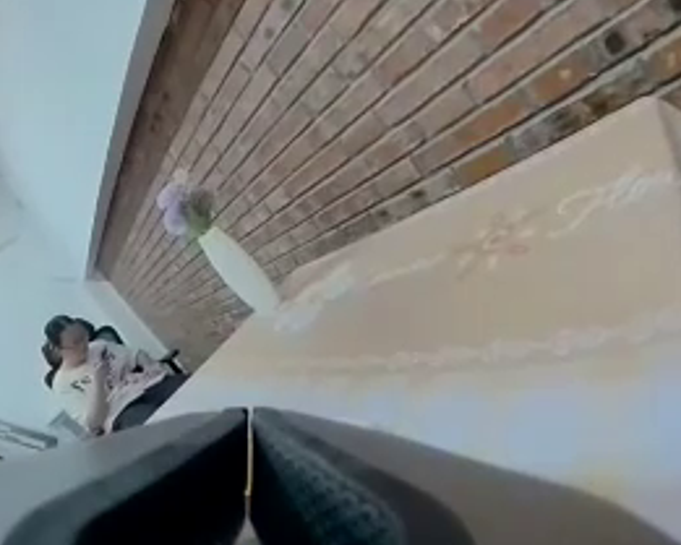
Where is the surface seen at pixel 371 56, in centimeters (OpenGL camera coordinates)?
(7.1, 39.9, -67.9)

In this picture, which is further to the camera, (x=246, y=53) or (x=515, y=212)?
(x=246, y=53)

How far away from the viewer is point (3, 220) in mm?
2649

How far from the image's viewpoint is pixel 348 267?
2.353 feet

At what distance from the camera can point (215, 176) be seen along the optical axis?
1.192 meters

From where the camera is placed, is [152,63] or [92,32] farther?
[152,63]

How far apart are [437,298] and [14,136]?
2.578 metres

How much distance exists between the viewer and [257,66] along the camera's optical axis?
0.818 m

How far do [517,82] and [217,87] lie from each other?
0.717 m

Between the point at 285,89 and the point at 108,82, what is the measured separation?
0.563 metres

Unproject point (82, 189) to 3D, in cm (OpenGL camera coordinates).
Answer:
(-122.3, 38.4, -158.8)

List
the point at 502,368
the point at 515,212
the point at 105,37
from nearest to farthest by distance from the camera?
the point at 502,368, the point at 515,212, the point at 105,37

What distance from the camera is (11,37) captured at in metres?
1.049

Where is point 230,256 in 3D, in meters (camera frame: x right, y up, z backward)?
(-0.222, 0.030, -0.786)

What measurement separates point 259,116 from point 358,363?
28.81 inches

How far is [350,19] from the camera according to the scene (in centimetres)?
64.5

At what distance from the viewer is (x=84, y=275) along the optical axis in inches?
111.45

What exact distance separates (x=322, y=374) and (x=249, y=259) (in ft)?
1.386

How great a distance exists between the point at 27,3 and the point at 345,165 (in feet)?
3.983

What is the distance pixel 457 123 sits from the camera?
692 millimetres

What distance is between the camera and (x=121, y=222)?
196.7cm

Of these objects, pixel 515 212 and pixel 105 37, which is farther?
pixel 105 37

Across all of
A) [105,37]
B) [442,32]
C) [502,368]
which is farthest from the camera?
[105,37]
